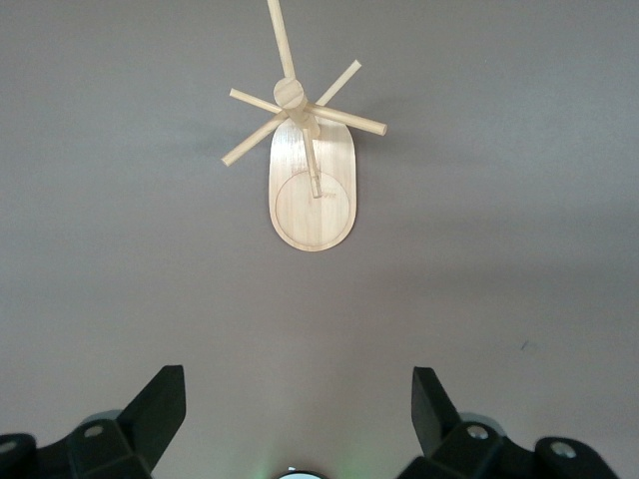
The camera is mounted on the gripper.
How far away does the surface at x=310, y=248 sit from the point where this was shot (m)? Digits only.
0.622
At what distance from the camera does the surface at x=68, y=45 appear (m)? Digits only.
0.588
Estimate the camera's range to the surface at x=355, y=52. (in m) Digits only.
0.577
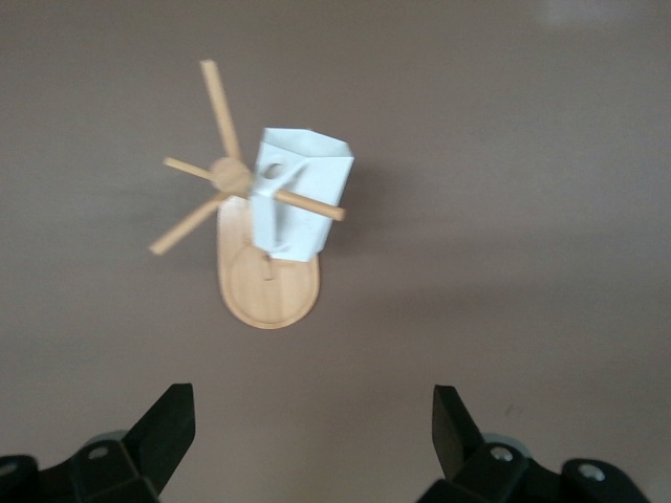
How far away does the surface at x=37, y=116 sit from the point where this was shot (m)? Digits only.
0.532
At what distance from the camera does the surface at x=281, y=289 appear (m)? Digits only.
0.576
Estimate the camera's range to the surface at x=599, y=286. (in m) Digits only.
0.631
